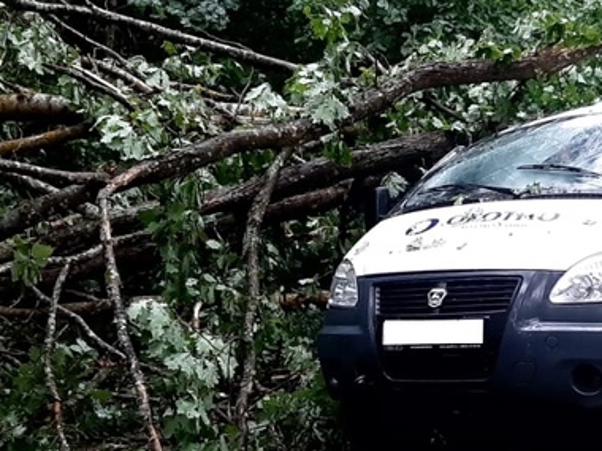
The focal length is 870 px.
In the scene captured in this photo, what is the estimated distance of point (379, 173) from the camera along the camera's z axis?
6.37 meters

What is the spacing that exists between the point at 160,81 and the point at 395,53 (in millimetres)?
5437

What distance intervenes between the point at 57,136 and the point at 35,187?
0.78 metres

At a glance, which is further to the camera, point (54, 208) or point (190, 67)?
point (190, 67)

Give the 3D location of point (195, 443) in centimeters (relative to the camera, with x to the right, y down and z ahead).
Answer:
(-48, 100, 401)

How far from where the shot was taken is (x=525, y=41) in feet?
23.0

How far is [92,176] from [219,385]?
124 centimetres

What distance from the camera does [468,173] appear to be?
484cm

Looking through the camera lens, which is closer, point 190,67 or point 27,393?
point 27,393

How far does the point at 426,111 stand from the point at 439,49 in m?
0.48

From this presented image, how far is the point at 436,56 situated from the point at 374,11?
14.0ft

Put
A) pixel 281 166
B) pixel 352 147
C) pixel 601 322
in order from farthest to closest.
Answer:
pixel 352 147 > pixel 281 166 > pixel 601 322

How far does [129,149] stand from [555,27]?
3572mm

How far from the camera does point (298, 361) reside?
5221mm

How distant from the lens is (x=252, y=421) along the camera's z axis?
15.4 ft

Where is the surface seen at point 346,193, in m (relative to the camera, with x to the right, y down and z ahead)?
(0.34, -0.23, 6.49)

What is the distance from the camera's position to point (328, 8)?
581cm

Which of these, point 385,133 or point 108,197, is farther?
point 385,133

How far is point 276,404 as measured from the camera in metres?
4.42

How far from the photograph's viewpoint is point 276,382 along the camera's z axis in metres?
5.45

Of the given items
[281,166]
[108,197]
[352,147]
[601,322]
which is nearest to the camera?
[601,322]

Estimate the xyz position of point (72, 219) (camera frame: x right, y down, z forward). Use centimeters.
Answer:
(-129, -3, 523)

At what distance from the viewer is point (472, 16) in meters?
10.5
